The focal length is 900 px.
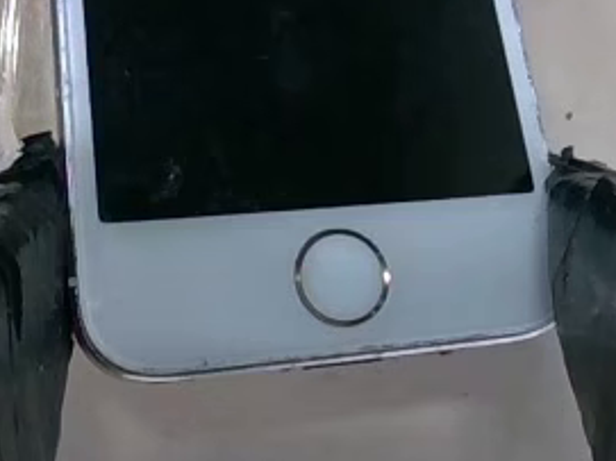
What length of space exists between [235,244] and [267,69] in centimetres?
2.0

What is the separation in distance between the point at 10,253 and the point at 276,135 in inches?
1.33

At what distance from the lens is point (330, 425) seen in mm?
115

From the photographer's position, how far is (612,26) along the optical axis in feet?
0.46

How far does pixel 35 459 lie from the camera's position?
81mm

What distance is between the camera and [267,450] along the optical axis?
0.11m

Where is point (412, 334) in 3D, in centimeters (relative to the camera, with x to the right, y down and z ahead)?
(1.1, 1.1, 9.6)

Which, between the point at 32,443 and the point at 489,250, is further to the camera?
the point at 489,250

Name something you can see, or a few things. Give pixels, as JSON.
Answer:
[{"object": "clear plastic phone case", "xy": [12, 55]}]

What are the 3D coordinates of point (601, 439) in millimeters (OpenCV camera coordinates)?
(28, 20, 91)

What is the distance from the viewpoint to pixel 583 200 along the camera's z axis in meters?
0.09

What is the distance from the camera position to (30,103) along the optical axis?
0.11m

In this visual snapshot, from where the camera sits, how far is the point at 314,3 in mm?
102

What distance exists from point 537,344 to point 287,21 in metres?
0.06

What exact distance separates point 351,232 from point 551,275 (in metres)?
0.02

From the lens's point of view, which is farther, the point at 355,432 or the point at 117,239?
the point at 355,432

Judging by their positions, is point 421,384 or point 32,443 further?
point 421,384

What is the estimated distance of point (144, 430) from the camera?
0.359ft
